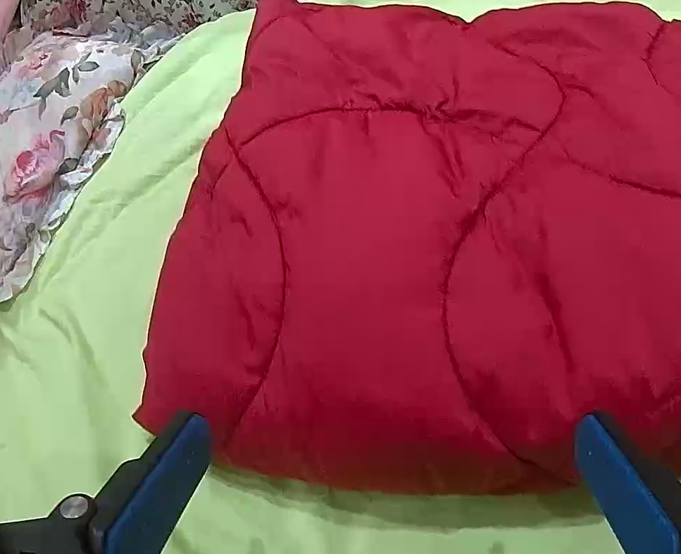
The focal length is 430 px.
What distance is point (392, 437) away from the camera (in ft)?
0.467

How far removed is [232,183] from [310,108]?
2.14 inches

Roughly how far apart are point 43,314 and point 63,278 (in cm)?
3.9

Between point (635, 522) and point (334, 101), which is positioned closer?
point (635, 522)

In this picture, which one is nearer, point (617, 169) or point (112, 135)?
point (617, 169)

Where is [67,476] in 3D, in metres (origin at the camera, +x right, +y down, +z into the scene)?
(-0.195, 0.134, 0.236)

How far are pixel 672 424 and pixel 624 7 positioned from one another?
0.278m

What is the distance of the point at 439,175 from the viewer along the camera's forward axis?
0.171m

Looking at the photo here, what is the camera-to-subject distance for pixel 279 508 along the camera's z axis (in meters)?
0.195

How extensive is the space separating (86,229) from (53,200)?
0.310ft

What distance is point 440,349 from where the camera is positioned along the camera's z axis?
140mm

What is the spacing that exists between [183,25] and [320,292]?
56.4 centimetres

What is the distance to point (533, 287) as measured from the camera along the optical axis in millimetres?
138

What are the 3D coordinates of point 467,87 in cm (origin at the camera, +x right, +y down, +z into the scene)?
(6.2, -9.7, 20.0)

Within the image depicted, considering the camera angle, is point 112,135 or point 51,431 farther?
point 112,135

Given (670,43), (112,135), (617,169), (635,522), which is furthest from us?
(112,135)

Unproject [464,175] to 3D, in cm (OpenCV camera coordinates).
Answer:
(5.0, -4.2, 17.0)

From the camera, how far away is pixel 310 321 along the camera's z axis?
155 mm

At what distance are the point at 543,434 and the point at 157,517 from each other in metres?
0.117

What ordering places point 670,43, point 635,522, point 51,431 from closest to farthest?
point 635,522 < point 670,43 < point 51,431

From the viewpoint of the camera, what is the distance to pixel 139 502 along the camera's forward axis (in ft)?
0.238

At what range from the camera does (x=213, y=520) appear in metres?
0.196

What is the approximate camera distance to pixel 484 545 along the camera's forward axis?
0.542 ft
